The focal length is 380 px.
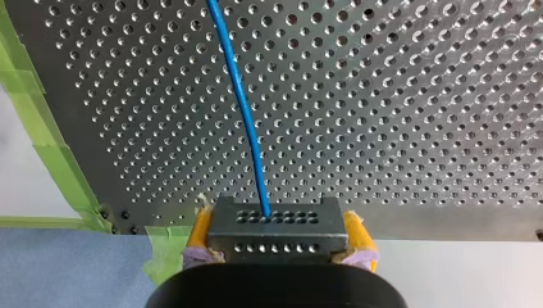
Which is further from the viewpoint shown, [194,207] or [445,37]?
[194,207]

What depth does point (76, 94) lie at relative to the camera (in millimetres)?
381

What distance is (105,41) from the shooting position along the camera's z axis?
341 mm

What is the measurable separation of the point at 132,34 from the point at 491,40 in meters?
0.29

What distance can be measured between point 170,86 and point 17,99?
0.17 m

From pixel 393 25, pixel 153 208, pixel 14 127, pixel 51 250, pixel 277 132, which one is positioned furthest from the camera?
pixel 51 250

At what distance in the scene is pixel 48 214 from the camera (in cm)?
52.7

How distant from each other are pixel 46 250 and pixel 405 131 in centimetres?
60.5

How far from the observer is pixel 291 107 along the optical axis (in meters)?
0.36

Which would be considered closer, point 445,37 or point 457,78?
point 445,37

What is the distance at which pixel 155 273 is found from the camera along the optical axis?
51.1cm

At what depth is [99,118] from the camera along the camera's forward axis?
15.69 inches

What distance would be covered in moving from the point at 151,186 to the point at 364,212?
252mm

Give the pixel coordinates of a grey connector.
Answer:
(278, 239)

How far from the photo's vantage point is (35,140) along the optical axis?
429 millimetres

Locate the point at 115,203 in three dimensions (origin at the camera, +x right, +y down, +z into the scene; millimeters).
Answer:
(-197, 48, 486)

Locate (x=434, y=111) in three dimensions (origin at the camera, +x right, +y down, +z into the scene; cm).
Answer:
(14.7, -4.9, 35.2)

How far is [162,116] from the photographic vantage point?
38.9 cm
